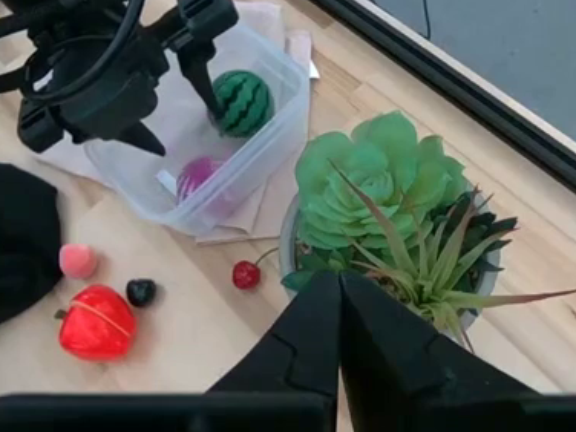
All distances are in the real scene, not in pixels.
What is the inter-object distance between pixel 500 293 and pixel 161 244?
290 mm

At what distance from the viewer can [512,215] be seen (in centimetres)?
41.4

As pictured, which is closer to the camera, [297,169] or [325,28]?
[297,169]

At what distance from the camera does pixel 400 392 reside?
65 mm

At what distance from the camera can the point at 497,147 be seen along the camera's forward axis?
17.26 inches

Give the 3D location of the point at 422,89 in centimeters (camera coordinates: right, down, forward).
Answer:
(12.8, -12.0, 47.1)

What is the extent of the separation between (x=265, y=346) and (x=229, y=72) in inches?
15.78

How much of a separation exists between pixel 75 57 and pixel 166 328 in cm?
22.9

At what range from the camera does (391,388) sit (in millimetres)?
68

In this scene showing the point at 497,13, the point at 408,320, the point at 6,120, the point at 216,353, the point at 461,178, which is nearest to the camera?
the point at 408,320

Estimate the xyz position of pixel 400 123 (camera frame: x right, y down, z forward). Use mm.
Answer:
(66, -54, 290)

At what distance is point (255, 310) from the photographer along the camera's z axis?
0.418 m

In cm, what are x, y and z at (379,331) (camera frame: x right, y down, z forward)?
(1.4, 1.8, 7.6)

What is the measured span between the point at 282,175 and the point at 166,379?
0.199 m

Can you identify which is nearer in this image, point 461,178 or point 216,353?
point 461,178

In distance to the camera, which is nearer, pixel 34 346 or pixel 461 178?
pixel 461 178

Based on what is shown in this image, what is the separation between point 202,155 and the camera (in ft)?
1.559

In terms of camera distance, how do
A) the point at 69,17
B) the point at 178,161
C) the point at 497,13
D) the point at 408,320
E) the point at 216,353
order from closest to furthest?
the point at 408,320, the point at 69,17, the point at 216,353, the point at 178,161, the point at 497,13

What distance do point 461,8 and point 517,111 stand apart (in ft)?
3.960

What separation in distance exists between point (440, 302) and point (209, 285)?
0.238m

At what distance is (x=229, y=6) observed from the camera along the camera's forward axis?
32.9 centimetres

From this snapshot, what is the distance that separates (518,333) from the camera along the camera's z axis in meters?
0.380

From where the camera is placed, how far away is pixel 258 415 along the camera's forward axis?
36 mm
